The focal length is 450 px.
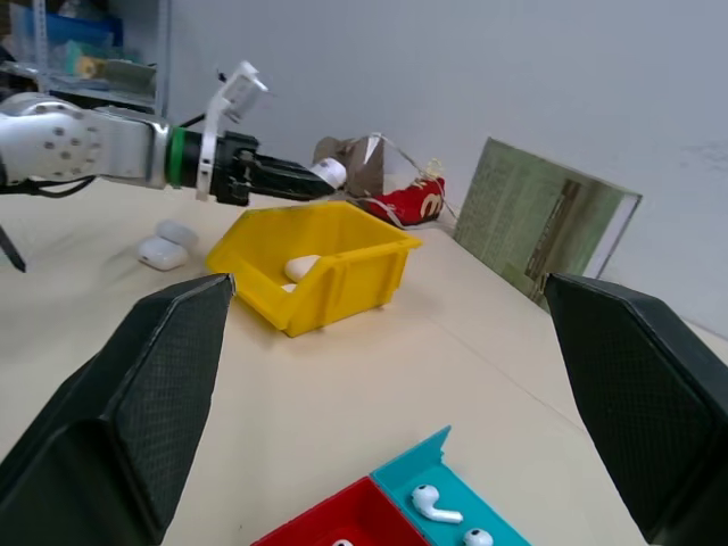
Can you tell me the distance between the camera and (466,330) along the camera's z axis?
19.31 inches

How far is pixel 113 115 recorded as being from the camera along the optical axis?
352mm

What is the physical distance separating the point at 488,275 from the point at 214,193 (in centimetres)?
41.1

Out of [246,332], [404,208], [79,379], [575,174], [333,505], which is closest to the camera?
[79,379]

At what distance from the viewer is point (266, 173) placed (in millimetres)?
403

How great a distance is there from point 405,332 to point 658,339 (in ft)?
1.30

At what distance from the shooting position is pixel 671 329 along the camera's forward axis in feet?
0.22

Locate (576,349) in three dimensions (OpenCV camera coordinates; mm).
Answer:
(42, 15, 87)

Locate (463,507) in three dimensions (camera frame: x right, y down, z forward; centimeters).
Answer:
(6.5, 14.6, 27.6)

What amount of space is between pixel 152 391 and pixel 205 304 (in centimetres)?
2.4

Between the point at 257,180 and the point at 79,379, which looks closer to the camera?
the point at 79,379

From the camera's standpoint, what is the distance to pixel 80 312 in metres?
0.36

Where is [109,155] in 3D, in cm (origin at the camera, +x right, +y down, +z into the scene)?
(-19.9, -9.4, 35.5)

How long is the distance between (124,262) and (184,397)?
0.42 meters

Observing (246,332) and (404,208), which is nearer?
(246,332)

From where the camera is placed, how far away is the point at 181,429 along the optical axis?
73 millimetres

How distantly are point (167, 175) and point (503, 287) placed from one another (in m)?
0.45

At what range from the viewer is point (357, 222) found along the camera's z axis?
52.7cm

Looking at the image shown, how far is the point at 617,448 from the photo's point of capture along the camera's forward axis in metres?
0.07

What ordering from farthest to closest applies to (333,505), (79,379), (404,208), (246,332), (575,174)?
(404,208) → (575,174) → (246,332) → (333,505) → (79,379)

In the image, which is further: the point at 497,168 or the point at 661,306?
the point at 497,168

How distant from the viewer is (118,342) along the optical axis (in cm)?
6.5
